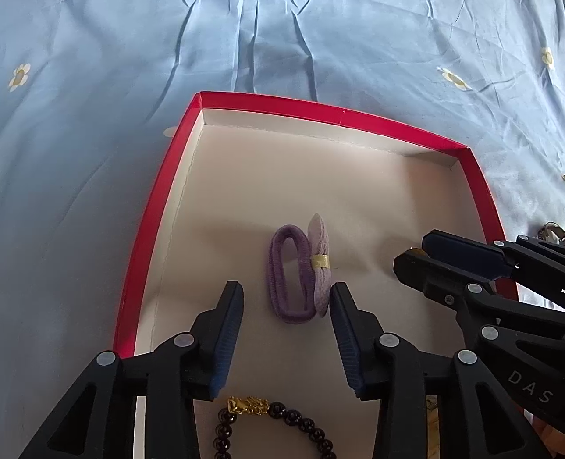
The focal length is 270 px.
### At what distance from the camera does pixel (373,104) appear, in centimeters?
Close to 20.0 centimeters.

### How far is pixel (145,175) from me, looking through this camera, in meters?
I'd say 0.148 meters.

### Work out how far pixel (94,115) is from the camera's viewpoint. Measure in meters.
Estimated at 0.185 meters.

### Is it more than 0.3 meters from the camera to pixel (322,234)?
no

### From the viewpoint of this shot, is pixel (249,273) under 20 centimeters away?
yes

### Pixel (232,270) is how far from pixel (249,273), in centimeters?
Somewhere around 0.9 centimeters.

